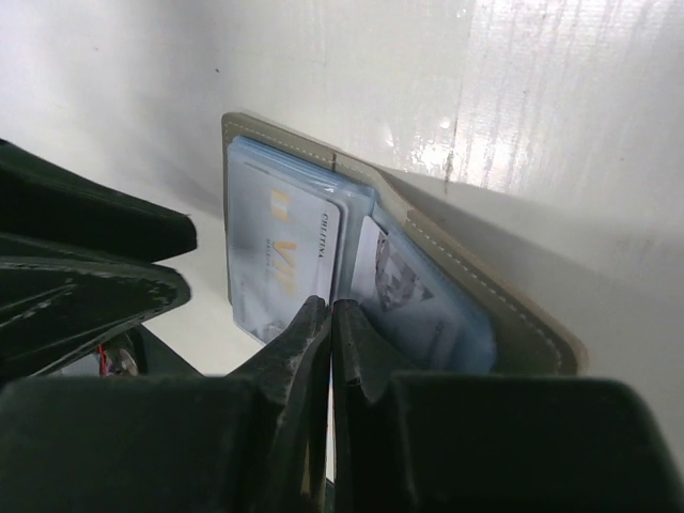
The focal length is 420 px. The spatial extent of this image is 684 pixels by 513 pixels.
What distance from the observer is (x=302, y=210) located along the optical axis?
150mm

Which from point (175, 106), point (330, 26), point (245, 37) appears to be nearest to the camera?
point (330, 26)

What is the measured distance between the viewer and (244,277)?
190 mm

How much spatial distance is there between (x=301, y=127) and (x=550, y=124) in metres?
0.085

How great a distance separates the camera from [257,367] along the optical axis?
3.21 inches

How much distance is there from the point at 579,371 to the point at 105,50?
10.41 inches

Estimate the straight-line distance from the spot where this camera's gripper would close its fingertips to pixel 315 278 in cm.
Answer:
1.3

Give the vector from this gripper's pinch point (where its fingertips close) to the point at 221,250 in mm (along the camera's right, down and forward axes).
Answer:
(-59, -20, 71)

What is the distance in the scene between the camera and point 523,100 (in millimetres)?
104

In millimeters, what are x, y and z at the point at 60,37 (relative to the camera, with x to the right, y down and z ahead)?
(-170, -131, 253)

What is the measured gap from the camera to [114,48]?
0.714 feet

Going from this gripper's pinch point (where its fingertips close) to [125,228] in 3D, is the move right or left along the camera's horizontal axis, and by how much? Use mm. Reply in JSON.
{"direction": "left", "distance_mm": 86}

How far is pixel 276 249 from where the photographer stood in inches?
6.58

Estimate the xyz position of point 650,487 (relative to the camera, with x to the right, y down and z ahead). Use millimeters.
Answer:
(21, 16, 28)

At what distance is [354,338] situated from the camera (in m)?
0.098

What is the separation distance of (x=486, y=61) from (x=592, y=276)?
62 mm

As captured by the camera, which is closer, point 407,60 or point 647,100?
point 647,100

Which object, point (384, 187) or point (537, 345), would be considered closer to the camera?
point (537, 345)

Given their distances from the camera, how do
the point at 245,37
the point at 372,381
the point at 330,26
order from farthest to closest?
the point at 245,37
the point at 330,26
the point at 372,381

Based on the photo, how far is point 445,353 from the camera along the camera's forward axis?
118 millimetres

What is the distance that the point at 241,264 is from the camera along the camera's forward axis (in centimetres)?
18.9

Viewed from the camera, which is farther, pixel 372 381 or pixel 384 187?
pixel 384 187

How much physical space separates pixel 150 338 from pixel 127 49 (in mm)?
225

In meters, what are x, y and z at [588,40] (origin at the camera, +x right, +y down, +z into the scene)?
(0.055, -0.047, 0.091)

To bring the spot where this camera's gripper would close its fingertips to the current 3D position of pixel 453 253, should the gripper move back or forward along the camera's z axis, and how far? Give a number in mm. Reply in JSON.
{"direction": "back", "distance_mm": 29}

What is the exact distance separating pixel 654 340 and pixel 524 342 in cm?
3.0

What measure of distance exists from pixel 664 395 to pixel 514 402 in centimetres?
10.6
